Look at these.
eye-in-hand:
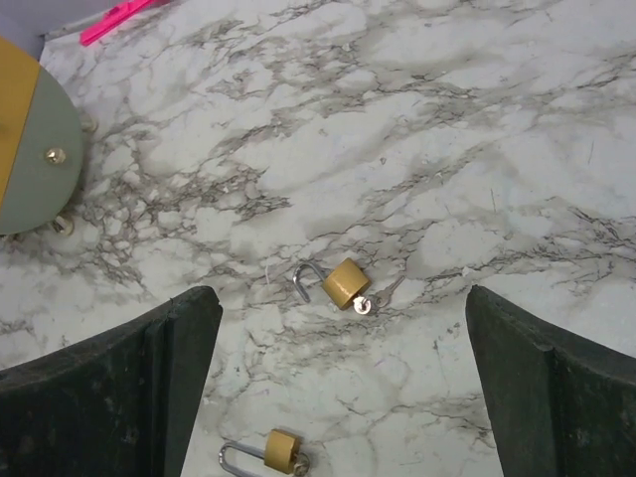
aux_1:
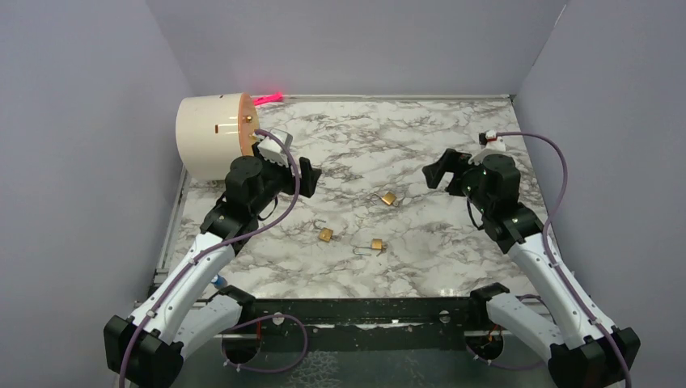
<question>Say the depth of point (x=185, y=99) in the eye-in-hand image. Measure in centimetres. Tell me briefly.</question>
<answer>Close to 57.1 cm.</answer>
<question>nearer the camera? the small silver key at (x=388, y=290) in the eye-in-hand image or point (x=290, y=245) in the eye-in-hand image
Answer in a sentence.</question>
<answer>The small silver key at (x=388, y=290) in the eye-in-hand image is closer.</answer>
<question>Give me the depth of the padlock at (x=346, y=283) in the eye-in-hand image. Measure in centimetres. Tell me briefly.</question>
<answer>About 37.8 cm from the camera.</answer>
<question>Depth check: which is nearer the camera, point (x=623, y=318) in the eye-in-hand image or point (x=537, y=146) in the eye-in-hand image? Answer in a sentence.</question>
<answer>Point (x=623, y=318) in the eye-in-hand image is nearer the lens.</answer>
